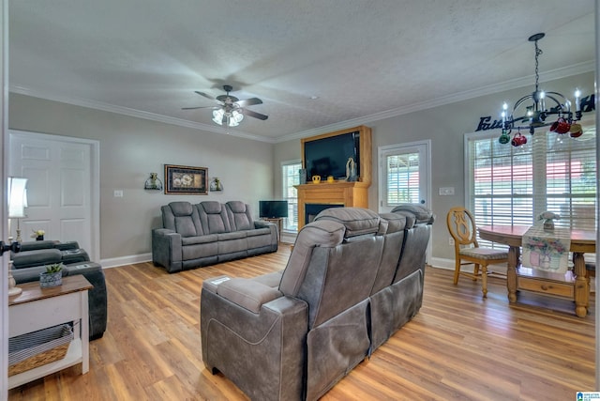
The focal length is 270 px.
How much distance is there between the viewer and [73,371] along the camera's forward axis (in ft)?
5.66

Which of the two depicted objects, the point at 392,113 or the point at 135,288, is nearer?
the point at 135,288

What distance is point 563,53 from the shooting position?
281 cm

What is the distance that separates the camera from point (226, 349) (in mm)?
1527

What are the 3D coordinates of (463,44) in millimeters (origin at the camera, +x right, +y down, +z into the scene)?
(1617, -1538, 2623)

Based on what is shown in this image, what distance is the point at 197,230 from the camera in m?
4.72

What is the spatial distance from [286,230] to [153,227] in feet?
9.78

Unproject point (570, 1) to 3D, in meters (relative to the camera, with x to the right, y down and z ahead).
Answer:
(2.10, -1.55, 2.06)

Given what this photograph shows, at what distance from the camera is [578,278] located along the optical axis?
2.49 m

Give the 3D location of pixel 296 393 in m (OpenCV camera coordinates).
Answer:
(-0.02, 0.96, 1.33)

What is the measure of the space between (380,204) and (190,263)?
3374 mm

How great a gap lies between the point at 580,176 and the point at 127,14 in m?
4.96

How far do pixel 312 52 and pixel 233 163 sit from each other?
146 inches

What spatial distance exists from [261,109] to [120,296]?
132 inches

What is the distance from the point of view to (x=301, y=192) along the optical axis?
5.75 meters

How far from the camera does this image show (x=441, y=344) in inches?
80.1

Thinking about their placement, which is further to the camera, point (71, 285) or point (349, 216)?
point (71, 285)

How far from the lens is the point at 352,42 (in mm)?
2576

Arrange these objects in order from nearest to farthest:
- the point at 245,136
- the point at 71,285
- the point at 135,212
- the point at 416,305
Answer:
1. the point at 71,285
2. the point at 416,305
3. the point at 135,212
4. the point at 245,136

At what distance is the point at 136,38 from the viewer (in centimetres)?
248

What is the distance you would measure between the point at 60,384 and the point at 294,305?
1.59m

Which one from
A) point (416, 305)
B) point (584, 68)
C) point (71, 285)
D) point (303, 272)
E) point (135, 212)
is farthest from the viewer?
point (135, 212)
